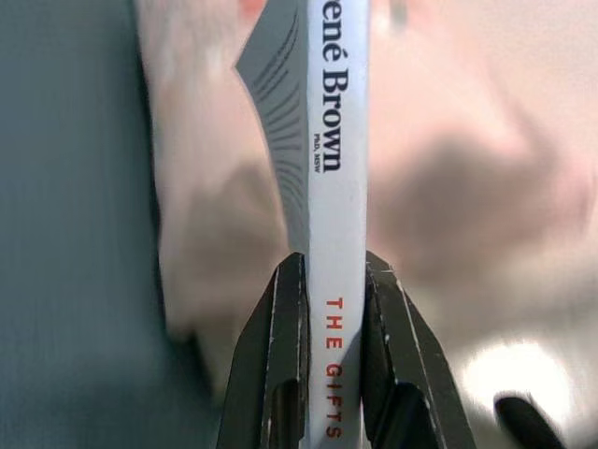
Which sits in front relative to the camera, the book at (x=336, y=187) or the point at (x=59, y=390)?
book at (x=336, y=187)
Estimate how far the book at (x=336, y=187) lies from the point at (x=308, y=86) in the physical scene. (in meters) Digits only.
0.019
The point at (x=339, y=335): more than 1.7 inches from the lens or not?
yep
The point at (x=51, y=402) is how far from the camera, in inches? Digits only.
9.9
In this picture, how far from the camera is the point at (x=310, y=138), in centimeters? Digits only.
7.2
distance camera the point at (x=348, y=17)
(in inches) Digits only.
2.7
